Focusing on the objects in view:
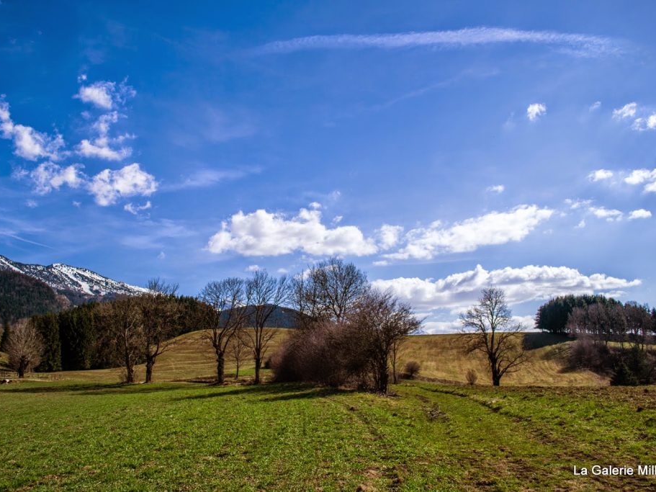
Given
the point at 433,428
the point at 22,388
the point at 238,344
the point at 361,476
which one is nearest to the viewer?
the point at 361,476

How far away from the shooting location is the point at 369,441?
16005 mm

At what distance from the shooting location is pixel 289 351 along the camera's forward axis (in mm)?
47777

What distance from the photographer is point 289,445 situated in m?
15.5

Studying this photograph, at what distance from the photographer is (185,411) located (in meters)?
24.4

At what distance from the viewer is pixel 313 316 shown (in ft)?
185

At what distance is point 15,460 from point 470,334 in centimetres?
6259

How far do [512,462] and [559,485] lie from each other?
2.58m

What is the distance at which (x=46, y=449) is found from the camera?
1609 centimetres

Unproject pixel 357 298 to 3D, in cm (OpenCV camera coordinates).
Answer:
(425, 795, 5621)

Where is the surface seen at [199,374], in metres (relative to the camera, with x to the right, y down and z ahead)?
(-23.89, 23.92, 69.11)

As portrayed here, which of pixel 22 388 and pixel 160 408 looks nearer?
pixel 160 408

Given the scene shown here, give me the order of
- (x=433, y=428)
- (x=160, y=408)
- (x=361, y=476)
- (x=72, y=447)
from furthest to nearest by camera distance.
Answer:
(x=160, y=408), (x=433, y=428), (x=72, y=447), (x=361, y=476)

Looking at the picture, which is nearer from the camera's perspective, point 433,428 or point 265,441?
point 265,441

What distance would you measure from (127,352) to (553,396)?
5247 centimetres

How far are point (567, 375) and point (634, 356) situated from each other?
20066mm

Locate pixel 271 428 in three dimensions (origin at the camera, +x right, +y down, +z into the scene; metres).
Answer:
(-2.81, 9.02, 18.47)

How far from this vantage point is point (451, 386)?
1806 inches

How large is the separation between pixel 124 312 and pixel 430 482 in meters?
54.6

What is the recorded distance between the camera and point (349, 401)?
26206mm

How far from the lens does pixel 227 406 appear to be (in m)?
26.2

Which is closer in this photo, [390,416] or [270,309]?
[390,416]

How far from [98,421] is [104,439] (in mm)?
5649
